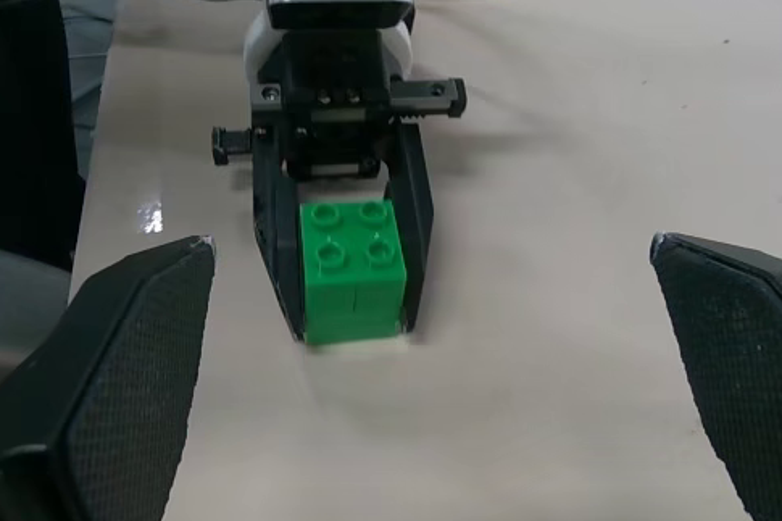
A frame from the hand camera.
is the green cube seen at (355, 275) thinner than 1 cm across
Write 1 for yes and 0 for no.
0
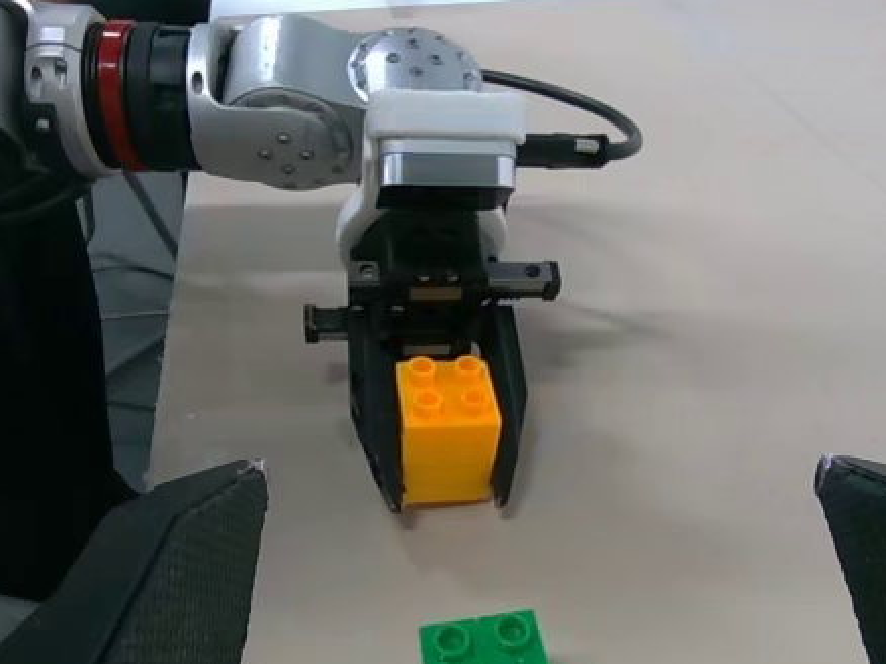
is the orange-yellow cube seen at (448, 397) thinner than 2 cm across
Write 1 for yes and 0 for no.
0
